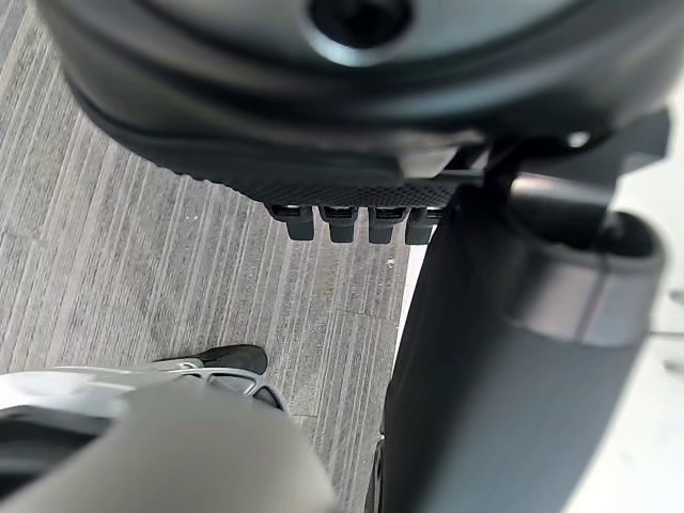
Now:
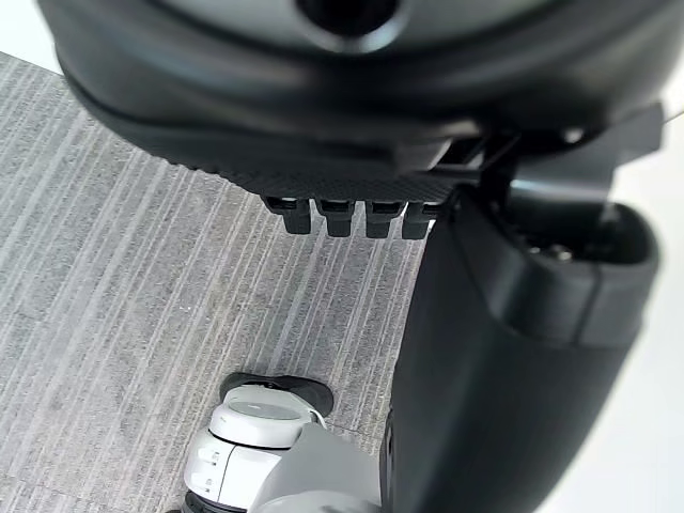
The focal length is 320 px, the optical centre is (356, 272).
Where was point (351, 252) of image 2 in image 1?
hidden
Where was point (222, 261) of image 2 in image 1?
hidden
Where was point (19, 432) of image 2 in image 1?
[36, 356]
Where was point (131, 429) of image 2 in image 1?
[162, 334]
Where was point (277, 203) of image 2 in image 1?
on the gripper
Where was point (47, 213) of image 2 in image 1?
[16, 123]
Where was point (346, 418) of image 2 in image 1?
[354, 304]
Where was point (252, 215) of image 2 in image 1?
hidden
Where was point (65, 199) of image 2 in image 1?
[34, 107]
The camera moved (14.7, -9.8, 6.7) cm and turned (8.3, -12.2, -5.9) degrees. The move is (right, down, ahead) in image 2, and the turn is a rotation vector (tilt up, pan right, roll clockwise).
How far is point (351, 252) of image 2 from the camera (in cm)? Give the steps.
Same point in image 1: hidden, so can't triangulate
Depth ≈ 64.7 cm
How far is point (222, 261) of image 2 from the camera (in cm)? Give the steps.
Same point in image 1: hidden, so can't triangulate
Depth ≈ 59.9 cm
